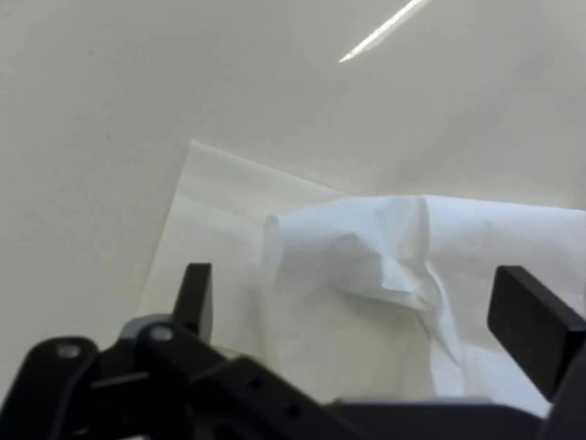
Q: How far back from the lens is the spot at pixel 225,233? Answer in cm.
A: ~22.2 cm
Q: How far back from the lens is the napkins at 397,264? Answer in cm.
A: ~24.4 cm
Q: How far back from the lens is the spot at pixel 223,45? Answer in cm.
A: ~21.2 cm
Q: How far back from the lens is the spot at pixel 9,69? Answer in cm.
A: ~19.3 cm
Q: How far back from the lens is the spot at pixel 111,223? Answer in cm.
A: ~21.0 cm
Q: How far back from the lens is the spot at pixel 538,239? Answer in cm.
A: ~26.0 cm
